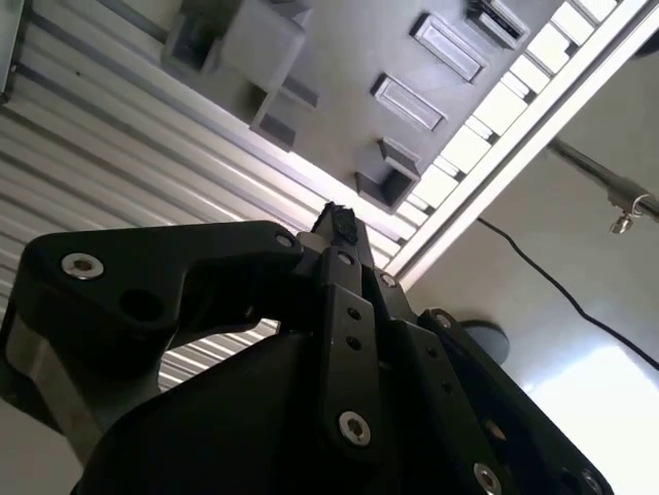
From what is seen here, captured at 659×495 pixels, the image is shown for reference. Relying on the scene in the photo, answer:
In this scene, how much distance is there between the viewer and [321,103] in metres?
0.310

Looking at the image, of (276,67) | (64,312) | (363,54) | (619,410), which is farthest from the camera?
(619,410)

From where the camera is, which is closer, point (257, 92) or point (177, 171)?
point (257, 92)

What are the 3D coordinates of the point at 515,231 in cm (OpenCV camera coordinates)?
(61.2, -5.0, 132.7)

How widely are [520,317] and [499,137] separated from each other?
4.480 feet

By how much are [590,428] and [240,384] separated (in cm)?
236.2

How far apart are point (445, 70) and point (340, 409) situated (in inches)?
11.41

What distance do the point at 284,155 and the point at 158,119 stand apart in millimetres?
104

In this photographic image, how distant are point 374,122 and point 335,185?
6.4cm

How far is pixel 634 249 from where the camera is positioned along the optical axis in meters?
1.367

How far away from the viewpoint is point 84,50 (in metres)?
0.296

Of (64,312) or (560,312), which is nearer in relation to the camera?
(64,312)

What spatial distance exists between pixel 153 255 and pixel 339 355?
4.1cm

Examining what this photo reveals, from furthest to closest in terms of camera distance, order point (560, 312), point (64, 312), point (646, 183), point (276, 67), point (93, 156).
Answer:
1. point (560, 312)
2. point (646, 183)
3. point (93, 156)
4. point (276, 67)
5. point (64, 312)

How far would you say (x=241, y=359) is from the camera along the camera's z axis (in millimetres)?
76

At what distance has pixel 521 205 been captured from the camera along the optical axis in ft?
4.192

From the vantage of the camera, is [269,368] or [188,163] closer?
[269,368]

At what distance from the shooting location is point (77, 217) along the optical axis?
1.205 ft

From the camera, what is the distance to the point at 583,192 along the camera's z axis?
4.121ft

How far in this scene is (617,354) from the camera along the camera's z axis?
163.8 cm

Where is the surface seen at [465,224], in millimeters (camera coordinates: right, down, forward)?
(127, -21, 374)

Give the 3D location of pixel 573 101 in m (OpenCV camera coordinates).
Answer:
(0.191, -0.113, 0.315)

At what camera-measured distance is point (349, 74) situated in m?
0.298
